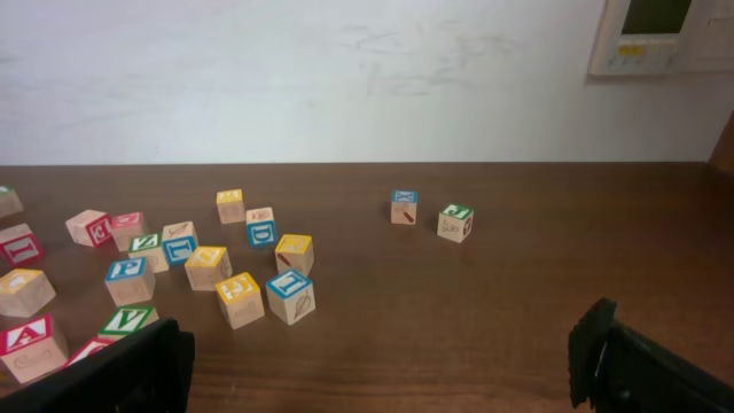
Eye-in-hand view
Which word, left or right, makes 'the yellow-faced cube at <241, 297> is not to the ___ of the gripper' true from the camera's view? Answer: right
Which would a vertical shutter slit moving right-to-left across the frame expose first, the wooden cube at <291, 299> or the plain-faced cube at <131, 277>? Answer: the wooden cube
Drag the plain-faced cube at <131, 277> horizontally toward the nearest side edge of the frame. Which of its sides is at the back, right or left? Answer: right
If this photo were printed on thin paper and viewed from the front, which side would the yellow-faced cube at <241, 297> be on, right or left? Answer: left
